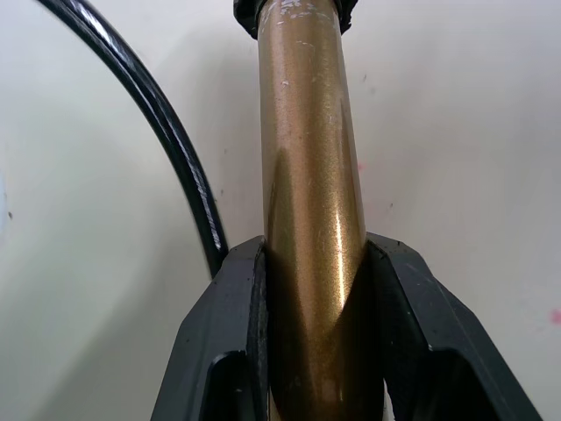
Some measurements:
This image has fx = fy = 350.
**Question:** Compute the depth of the spot at pixel (269, 45) in camera coordinates. A rough figure will do. Tell me briefly.
**Answer:** Depth: 101 mm.

**Question:** depth from camera for the cylinder near (306, 175)
A rough figure will do. Tell me briefly.
**Answer:** Somewhere near 84 mm.

**Question:** distance camera the spot at pixel (287, 276)
A rough figure will do. Answer in a sentence.
**Answer:** I'd say 78 mm.

**Question:** depth from camera for the spot at pixel (188, 182)
A rough figure will do. Tell me briefly.
**Answer:** Somewhere near 105 mm.

**Question:** How far do you reckon the cylinder near (306, 175) is from the spot at pixel (336, 158)? A rough figure will do. Tell me briefly.
**Answer:** 9 mm

**Question:** I'd like the distance from the camera to the spot at pixel (487, 338). A rough figure will do. Answer in a sentence.
**Answer:** That's 60 mm.

**Question:** camera to the spot at pixel (301, 389) distance pls
A rough figure will do. Tell me briefly.
**Answer:** Roughly 70 mm.

**Question:** In this picture, how far from the camera is the spot at pixel (449, 296)? A rough figure will do. Answer in a sentence.
**Answer:** It's roughly 64 mm from the lens.

